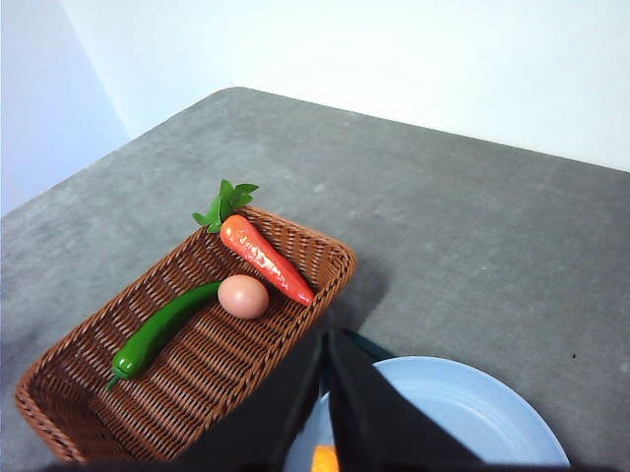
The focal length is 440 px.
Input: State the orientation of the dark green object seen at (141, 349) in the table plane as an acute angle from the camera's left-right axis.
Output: 57 deg
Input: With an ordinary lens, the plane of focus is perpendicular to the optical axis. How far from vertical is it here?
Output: 41 deg
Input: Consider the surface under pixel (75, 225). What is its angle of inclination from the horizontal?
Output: 0 deg
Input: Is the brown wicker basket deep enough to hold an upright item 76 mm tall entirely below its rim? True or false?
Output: False
